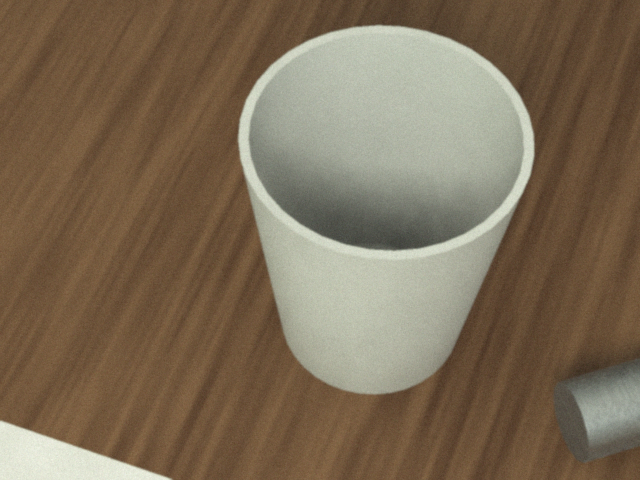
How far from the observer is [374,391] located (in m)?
0.565

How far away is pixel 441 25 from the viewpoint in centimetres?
66.1

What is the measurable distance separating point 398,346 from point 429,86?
8.3 cm

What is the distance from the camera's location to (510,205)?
489mm

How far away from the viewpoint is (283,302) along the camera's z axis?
21.31 inches

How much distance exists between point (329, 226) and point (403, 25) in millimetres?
113

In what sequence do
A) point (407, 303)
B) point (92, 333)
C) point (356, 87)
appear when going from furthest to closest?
point (92, 333) > point (356, 87) > point (407, 303)

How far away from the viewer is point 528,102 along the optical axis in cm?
64.0

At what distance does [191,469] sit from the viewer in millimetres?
550

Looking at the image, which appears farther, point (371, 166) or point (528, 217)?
point (528, 217)

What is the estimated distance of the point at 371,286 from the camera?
0.494m

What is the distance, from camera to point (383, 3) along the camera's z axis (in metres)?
0.667

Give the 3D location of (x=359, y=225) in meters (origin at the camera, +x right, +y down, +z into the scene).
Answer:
(0.014, -0.005, 0.590)

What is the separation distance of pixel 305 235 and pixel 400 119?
0.085 meters

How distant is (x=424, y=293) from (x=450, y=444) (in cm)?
7.7

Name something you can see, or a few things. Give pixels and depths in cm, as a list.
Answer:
- cup (381,181): 57.4 cm

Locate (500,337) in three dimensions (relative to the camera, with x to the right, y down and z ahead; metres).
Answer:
(0.062, 0.033, 0.581)

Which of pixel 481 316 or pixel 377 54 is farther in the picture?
pixel 481 316
